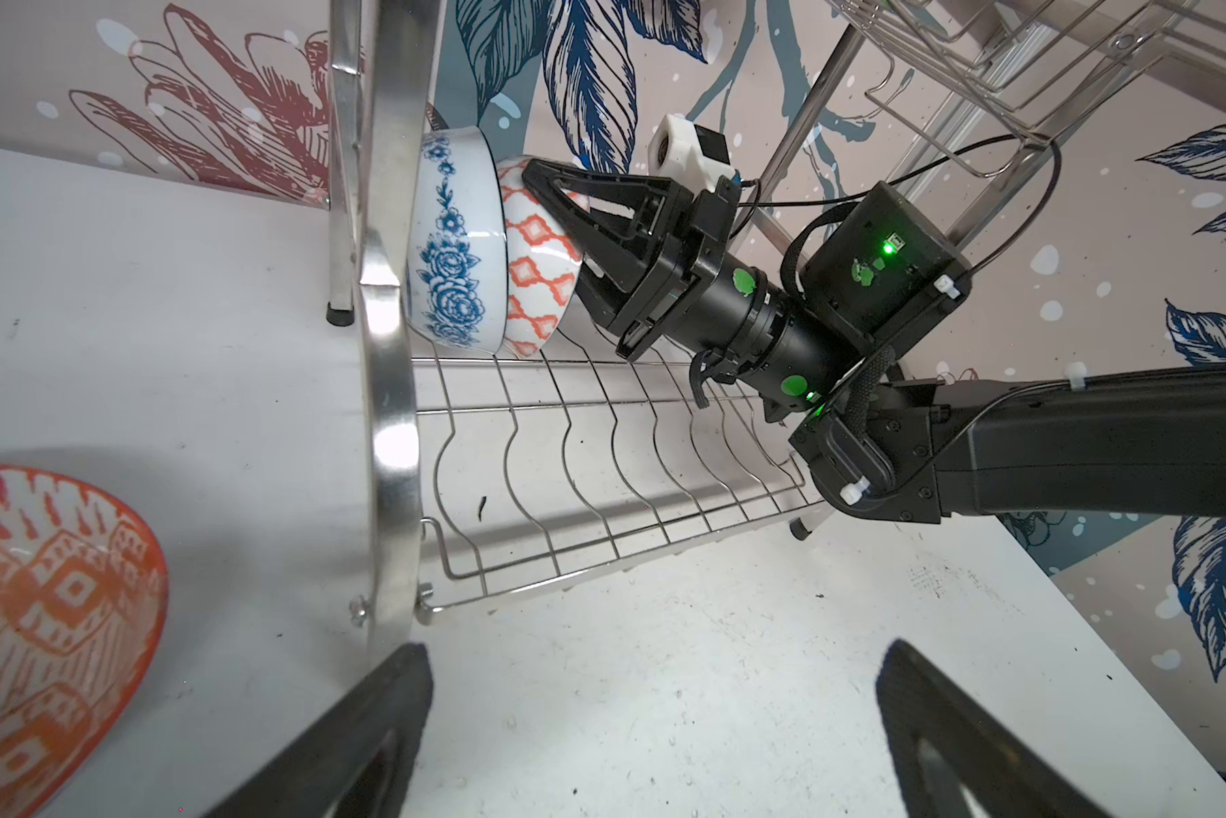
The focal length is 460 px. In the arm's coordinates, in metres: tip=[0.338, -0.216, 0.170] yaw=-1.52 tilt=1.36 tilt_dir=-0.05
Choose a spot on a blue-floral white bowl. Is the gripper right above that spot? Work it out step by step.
Blue-floral white bowl: at (456, 240)
Going straight down, the gripper lands: below the picture
Offset right in the picture ≈ -0.086 m
Offset up in the picture ≈ 0.170 m
Picture right, in the arm's axes = (cos(yaw), sin(yaw)) = (cos(-1.52), sin(-1.52)) = (0.051, -0.999)
Picture up, in the arm's axes = (-sin(yaw), cos(yaw)) = (0.999, 0.051)
Move = offset right · picture right + offset up · picture up = -0.086 · (0.051, -0.999) + 0.170 · (0.999, 0.051) = (0.165, 0.095) m
Goal = tip + move = (0.338, -0.216) + (0.165, 0.095) = (0.503, -0.121) m
Distance to move = √(0.165² + 0.095²) = 0.190 m
Lined up (within 0.02 m)? 0.190 ≥ 0.02, so no
